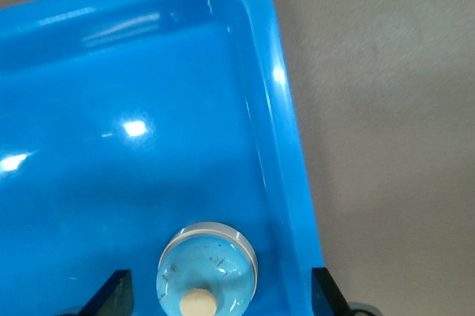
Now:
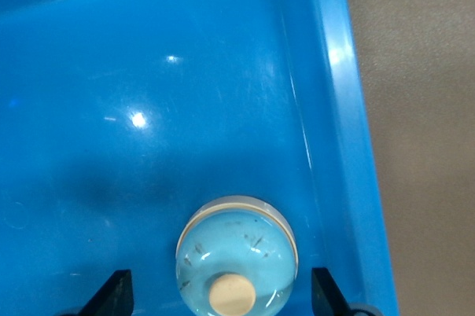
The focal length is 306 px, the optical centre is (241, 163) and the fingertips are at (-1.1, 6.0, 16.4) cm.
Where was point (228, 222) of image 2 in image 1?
[197, 246]
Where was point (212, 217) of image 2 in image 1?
[185, 241]
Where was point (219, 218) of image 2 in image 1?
[191, 243]
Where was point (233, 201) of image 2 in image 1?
[203, 227]
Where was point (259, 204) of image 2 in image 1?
[224, 229]
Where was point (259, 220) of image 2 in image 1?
[222, 244]
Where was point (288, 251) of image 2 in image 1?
[246, 269]
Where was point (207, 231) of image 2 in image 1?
[180, 253]
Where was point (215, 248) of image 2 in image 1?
[186, 268]
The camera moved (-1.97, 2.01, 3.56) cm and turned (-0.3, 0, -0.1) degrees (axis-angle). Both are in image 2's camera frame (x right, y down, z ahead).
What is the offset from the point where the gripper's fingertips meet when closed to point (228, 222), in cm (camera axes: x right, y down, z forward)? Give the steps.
Match in image 1: (197, 246)
Lens distortion: small
With the camera's turn undone = (197, 246) rotated by (0.3, 0, 0.1) degrees = (197, 244)
Shift in x = 197 - 228 = -31 px
Pixels from centre = 197 - 241 = -44 px
Depth = (focal length * move right - pixels from centre * move ahead) / shift = (306 * (-1.97) - (-44) * 3.56) / (-31) = (-602.82 - (-156.64)) / (-31) = -446.18 / (-31) = 14.4 cm
Right of the camera = (x - centre x) * depth / focal length = (228 - 241) * 14.4 / 306 = -0.6 cm
Down from the camera = (y - centre y) * depth / focal length = (222 - 163) * 14.4 / 306 = 2.8 cm
Offset = (right, down, depth) - fingertips = (-0.6, 2.8, 14.4) - (-1.1, 6.0, 16.4) = (0.5, -3.2, -2.0) cm
Between the fingers? no
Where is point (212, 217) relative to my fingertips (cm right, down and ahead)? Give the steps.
Match in image 1: (185, 241)
Lens distortion: small
With the camera's turn undone = (185, 241) rotated by (0.3, 0, 0.1) degrees = (185, 239)
Shift in x = 185 - 212 = -27 px
Pixels from centre = 185 - 241 = -56 px
Depth = (focal length * move right - pixels from centre * move ahead) / shift = (306 * (-1.97) - (-56) * 3.56) / (-27) = (-602.82 - (-199.36)) / (-27) = -403.46 / (-27) = 14.9 cm
Right of the camera = (x - centre x) * depth / focal length = (212 - 241) * 14.9 / 306 = -1.4 cm
Down from the camera = (y - centre y) * depth / focal length = (217 - 163) * 14.9 / 306 = 2.6 cm
Offset = (right, down, depth) - fingertips = (-1.4, 2.6, 14.9) - (-1.1, 6.0, 16.4) = (-0.3, -3.4, -1.5) cm
Between the fingers? no
